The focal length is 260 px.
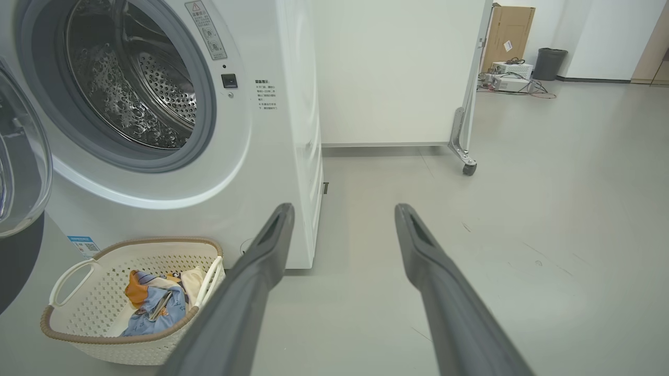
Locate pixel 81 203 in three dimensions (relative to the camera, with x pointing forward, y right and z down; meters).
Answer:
(0.514, -0.529, -0.002)

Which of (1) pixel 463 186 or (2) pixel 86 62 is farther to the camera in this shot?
(1) pixel 463 186

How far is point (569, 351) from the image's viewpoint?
1.557 ft

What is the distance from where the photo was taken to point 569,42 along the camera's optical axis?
7.464 ft

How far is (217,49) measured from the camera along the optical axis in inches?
14.57

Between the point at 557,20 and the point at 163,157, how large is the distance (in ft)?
11.79

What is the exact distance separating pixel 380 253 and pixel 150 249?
55.7cm

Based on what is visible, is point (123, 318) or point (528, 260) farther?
point (528, 260)

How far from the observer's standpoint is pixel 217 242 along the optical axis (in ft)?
1.78

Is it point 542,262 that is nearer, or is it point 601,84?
point 542,262

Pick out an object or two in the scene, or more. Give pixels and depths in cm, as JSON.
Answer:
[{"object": "clothes", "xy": [153, 308], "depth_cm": 47.0}, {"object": "washing machine", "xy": [271, 157], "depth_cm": 45.0}, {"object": "basket", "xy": [104, 345], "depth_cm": 40.2}]

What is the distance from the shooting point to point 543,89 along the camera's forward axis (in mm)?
2145

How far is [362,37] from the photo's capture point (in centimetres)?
89.3

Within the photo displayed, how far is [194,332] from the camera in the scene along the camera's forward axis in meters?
0.06

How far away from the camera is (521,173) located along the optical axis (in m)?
1.02

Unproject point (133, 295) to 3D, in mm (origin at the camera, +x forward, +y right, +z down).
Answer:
(484, -393, 176)

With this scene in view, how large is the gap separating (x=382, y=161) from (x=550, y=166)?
71.6cm

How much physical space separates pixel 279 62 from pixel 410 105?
786mm
